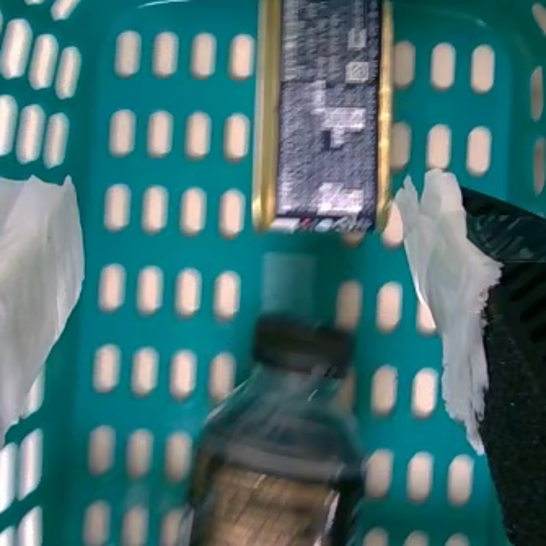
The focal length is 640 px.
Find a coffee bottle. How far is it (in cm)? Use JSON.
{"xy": [276, 471], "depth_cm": 21.9}
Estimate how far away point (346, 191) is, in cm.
23.8
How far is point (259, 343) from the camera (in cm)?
24.4
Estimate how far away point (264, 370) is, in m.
0.24
